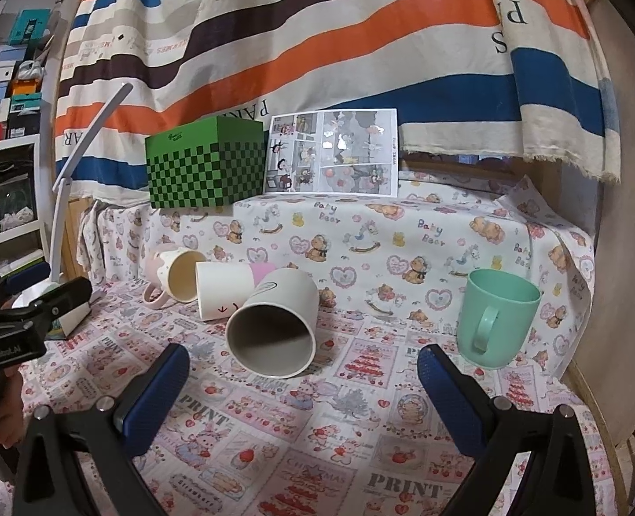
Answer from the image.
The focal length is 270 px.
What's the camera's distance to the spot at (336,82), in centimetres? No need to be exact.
40cm.
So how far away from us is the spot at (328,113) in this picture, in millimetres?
424mm.
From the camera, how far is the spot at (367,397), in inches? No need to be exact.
9in.
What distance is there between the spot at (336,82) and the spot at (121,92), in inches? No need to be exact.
14in.
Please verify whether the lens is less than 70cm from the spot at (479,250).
Yes.
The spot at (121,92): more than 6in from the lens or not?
Yes.
